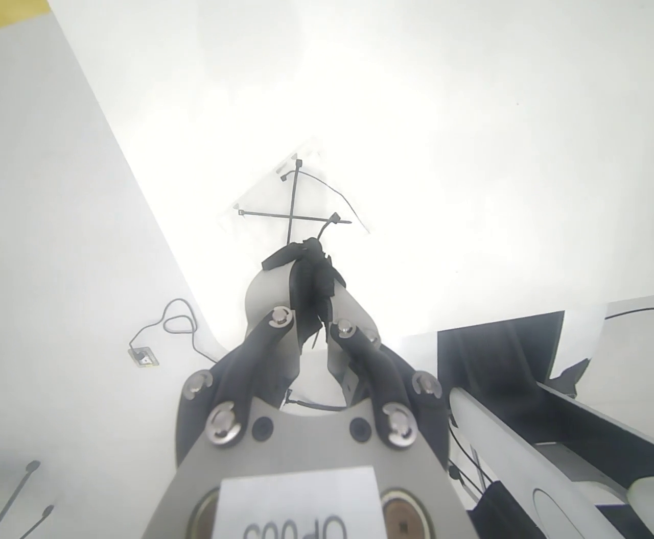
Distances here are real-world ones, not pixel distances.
Calculate the distance from the spot at pixel <273, 21> to the spot at pixel <237, 232>.
6.0 in

Which is nearer to the camera, would you say: the spot at pixel <101, 491> or the spot at pixel <273, 21>?
the spot at pixel <273, 21>

camera to the spot at pixel <237, 205> distance pls
8.0 in

From this vantage point, how far off is the spot at pixel <489, 91>?
6.6 in

How far into the scene is the spot at pixel <427, 137>, counting from the camera?
7.0 in

Tell me which of the spot at pixel <237, 232> and the spot at pixel <329, 65> sits nearer to the lens.
the spot at pixel <329, 65>

Work out how far the spot at pixel <489, 91> is from the spot at pixel <101, 491>.
112.1 in

